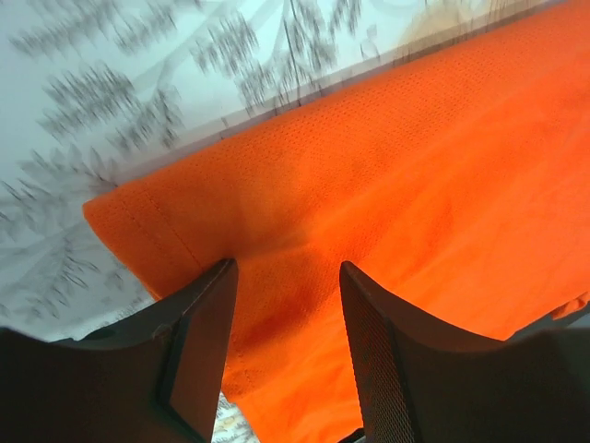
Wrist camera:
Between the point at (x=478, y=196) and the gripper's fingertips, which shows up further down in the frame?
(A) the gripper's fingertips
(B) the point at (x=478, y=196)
A
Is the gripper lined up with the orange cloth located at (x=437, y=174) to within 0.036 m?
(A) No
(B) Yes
A
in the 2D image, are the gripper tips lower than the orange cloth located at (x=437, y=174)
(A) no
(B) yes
B
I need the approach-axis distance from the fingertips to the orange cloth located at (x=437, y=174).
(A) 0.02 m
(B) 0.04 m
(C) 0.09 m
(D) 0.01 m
B
